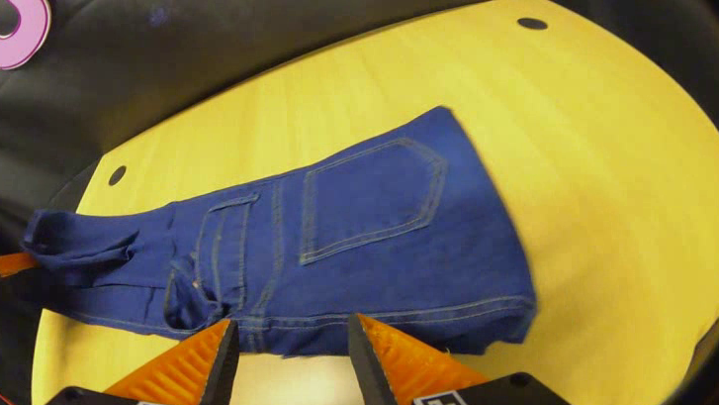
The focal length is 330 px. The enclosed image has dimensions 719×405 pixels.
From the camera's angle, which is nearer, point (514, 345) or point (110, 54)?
point (514, 345)

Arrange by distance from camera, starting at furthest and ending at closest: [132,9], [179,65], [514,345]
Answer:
[179,65] > [132,9] > [514,345]

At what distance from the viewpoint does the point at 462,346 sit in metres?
0.193

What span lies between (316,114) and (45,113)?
1.652 feet

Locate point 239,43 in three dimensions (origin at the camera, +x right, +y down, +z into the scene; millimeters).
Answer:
(-171, -279, 404)

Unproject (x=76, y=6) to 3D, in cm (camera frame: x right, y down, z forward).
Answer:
(-37.6, -32.2, 22.4)

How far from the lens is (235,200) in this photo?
322 millimetres

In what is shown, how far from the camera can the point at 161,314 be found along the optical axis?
26.1 centimetres

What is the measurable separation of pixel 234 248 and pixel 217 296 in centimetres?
5.7

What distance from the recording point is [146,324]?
0.846 feet

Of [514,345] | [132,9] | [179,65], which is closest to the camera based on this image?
[514,345]

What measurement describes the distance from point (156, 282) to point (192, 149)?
0.813 ft

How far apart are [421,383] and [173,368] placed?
0.289 feet

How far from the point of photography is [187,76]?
423 mm

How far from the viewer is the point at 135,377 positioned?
74mm

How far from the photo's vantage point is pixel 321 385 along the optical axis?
20.1 centimetres

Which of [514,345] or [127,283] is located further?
[127,283]

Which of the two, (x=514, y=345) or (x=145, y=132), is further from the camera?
(x=145, y=132)

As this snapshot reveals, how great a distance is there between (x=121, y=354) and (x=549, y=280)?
0.428 meters

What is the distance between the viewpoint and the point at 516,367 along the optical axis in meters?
0.176

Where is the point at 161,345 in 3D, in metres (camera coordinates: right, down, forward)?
(-0.189, 0.170, 0.246)

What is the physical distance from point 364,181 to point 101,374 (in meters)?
0.398

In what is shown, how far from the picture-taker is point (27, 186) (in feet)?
1.345
